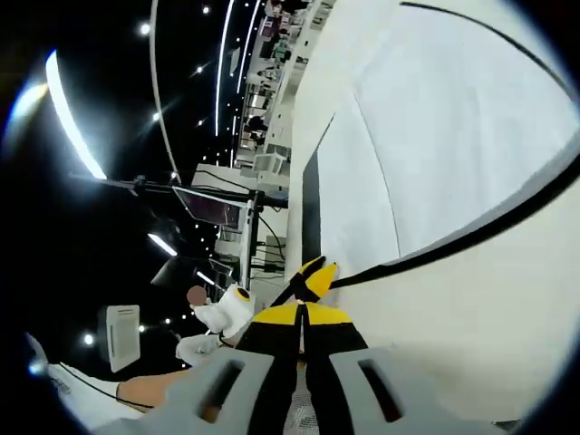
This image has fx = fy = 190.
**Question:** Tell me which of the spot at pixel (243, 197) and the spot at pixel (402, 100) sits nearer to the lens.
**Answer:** the spot at pixel (402, 100)

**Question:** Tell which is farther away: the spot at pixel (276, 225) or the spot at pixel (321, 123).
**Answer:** the spot at pixel (276, 225)

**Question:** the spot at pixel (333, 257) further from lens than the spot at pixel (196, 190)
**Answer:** no

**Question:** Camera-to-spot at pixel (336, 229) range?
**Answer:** about 11.0 inches

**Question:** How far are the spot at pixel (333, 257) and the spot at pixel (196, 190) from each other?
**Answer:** about 17.3 inches

